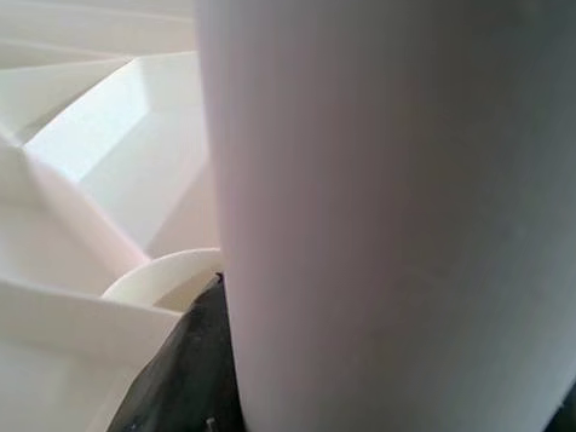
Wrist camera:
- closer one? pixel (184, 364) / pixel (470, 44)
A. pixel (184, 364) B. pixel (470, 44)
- B
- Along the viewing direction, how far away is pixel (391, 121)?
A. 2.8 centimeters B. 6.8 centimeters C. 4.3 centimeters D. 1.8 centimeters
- C
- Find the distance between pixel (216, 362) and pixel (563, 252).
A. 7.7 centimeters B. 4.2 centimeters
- B
